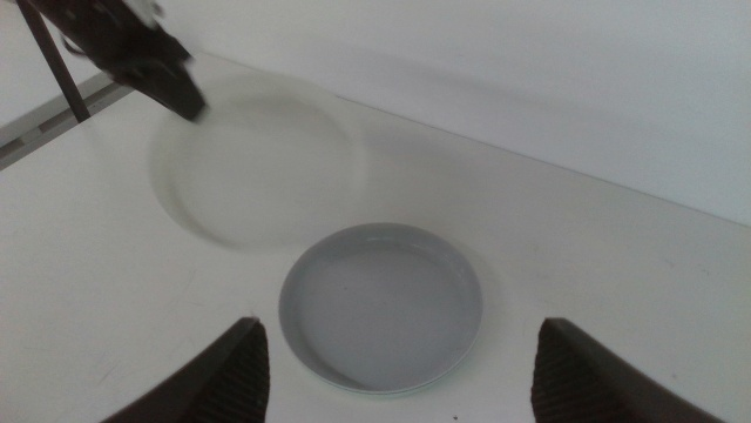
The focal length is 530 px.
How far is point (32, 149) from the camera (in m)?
0.78
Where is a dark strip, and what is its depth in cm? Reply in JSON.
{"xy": [48, 118], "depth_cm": 81.0}
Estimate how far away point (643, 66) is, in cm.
52.9
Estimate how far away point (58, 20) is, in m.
0.36
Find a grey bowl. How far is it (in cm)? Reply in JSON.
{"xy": [381, 307], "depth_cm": 51.0}
